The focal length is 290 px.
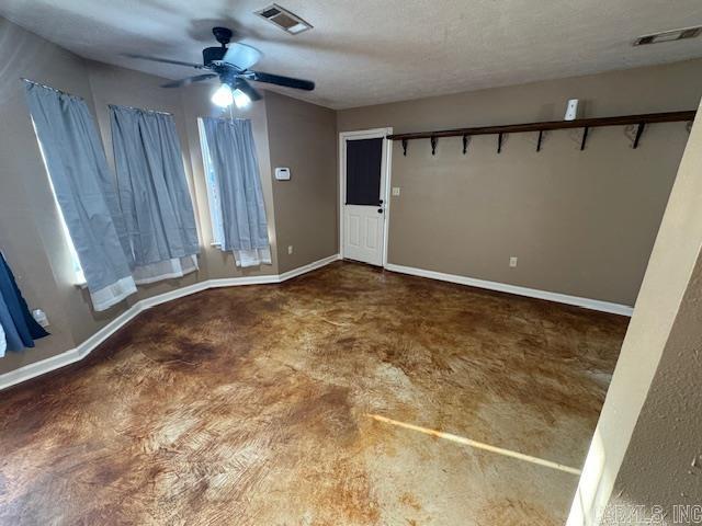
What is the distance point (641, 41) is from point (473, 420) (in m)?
2.92

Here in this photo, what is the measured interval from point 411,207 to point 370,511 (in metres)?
3.48

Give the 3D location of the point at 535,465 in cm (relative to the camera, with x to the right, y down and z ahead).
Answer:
(95, 104, 150)

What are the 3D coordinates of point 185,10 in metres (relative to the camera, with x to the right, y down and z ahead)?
(-1.00, -1.54, 1.78)

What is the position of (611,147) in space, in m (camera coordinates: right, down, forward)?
(2.52, -1.12, 2.84)

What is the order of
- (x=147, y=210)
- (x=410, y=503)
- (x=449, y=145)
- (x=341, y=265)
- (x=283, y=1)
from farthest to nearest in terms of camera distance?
(x=341, y=265), (x=449, y=145), (x=147, y=210), (x=283, y=1), (x=410, y=503)

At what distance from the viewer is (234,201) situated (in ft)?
11.6

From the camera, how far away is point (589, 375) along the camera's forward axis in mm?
2156

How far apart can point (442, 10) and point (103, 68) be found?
2.91 metres

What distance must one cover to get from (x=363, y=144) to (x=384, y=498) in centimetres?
415

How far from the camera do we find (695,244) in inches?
18.7

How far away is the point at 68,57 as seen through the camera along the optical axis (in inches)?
92.4

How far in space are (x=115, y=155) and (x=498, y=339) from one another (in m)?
3.91

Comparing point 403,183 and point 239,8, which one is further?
point 403,183

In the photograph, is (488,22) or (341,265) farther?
(341,265)

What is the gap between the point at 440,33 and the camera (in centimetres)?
204

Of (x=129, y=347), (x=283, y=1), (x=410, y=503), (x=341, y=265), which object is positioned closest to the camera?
(x=410, y=503)

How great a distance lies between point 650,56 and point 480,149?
4.78 feet

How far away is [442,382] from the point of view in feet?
6.86

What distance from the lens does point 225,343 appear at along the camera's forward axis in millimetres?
2576

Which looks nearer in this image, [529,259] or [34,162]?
[34,162]

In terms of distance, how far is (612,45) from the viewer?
7.21ft

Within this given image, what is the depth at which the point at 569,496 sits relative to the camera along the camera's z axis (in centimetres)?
135
